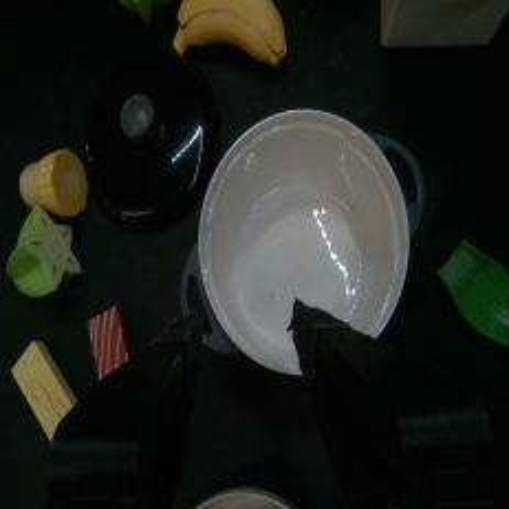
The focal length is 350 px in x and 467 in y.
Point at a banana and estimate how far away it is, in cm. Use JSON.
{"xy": [230, 27], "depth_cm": 27.2}
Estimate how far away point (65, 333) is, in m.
0.275
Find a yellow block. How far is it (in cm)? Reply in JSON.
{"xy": [40, 386], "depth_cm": 25.5}
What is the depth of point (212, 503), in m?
0.213
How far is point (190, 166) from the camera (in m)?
0.263
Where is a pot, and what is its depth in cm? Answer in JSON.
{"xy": [300, 247], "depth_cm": 25.1}
